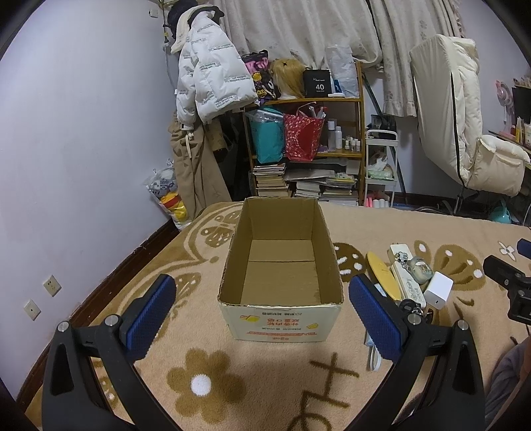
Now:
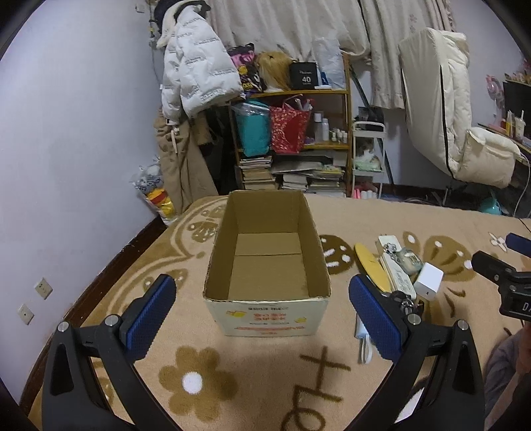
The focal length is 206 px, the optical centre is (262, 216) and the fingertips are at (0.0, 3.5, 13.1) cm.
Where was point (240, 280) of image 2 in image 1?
[253, 285]
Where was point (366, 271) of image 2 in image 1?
[377, 279]
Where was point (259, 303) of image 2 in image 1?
[273, 308]
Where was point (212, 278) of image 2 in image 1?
[227, 283]
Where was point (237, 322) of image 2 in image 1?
[250, 326]
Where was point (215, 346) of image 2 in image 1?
[226, 349]
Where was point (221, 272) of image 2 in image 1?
[235, 277]
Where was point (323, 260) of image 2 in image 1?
[336, 267]
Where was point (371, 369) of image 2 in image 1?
[378, 375]
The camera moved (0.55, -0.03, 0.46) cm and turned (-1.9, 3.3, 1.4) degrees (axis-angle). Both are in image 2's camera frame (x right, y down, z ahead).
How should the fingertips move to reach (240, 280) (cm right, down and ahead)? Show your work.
Same point in image 1: (253, 285)
Lens distortion: small
Corrected for the turn = (253, 285) rotated by (1.9, -3.3, -1.4) degrees = (243, 278)
Shift in x = 243 - 240 = 3 px, too small to triangulate
Depth ≈ 35.3 cm
Right of the camera ≈ -4.0 cm
Down from the camera ≈ 11.4 cm
Offset = (right, down, depth) - fingertips = (-4.0, 11.4, 35.3) - (0.0, 3.5, 13.1) = (-4.0, 7.9, 22.2) cm
Between the fingers? no
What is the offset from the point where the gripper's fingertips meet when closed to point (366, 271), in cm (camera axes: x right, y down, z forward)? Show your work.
Same point in image 1: (377, 279)
Lens distortion: too large to triangulate
Depth ≈ 30.8 cm
Right of the camera ≈ 17.6 cm
Down from the camera ≈ 9.3 cm
Offset = (right, down, depth) - fingertips = (17.6, 9.3, 30.8) - (0.0, 3.5, 13.1) = (17.6, 5.8, 17.7) cm
Between the fingers? no
